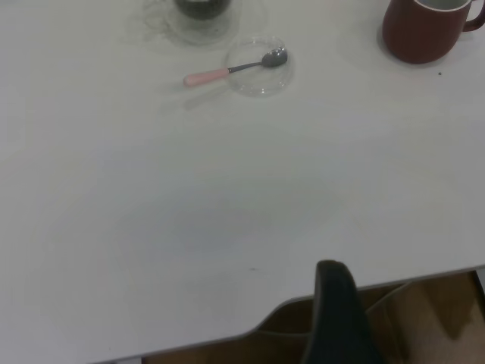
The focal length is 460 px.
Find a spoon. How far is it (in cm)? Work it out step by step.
Pixel: (275, 58)
Edges: (186, 85), (287, 54)
Span in the image = √((287 − 186)² + (85 − 54)²) = 106 px
Actual span ≈ 13.1 cm
Depth = focal length × actual span ÷ span in the image = 460 × 13.1 ÷ 106 = 56.8 cm
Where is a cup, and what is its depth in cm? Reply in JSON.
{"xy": [421, 29], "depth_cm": 52.6}
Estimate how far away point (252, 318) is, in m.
0.449
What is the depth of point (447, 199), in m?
0.500
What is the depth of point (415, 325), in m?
1.204
